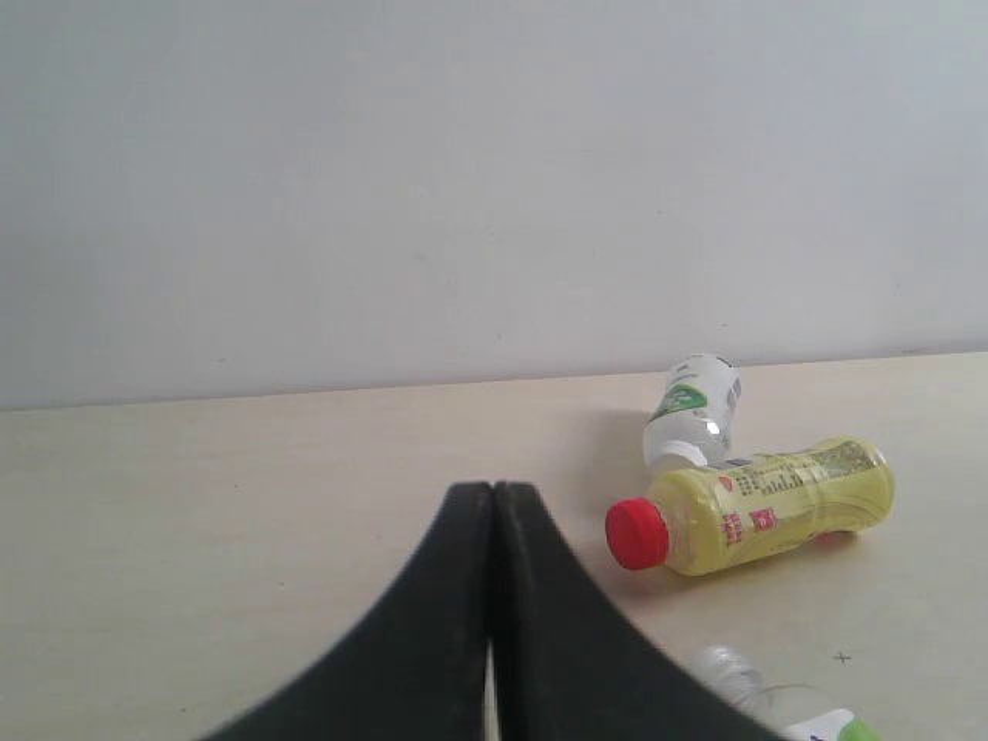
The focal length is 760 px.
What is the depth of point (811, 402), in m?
0.732
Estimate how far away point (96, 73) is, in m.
0.556
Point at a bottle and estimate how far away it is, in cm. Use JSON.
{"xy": [704, 521], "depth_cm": 44.3}
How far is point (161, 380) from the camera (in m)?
0.665
